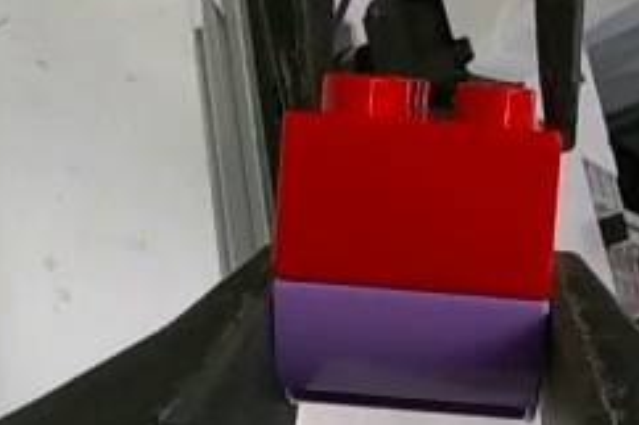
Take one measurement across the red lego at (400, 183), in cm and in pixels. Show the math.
Physical size ~ 3.2 cm
Edges: (282, 174), (555, 195)
Size in the image = sqrt((555 - 282)**2 + (195 - 174)**2) = 274 px
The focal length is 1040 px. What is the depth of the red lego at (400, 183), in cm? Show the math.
Distance = focal length * physical size / size in the image = 1040 * 3.2 / 274 = 12.1 cm
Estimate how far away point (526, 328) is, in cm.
12.3
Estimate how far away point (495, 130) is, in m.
0.12
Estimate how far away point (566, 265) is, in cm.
13.5
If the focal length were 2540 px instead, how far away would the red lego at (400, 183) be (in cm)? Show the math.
Distance = focal length * physical size / size in the image = 2540 * 3.2 / 274 = 29.7 cm
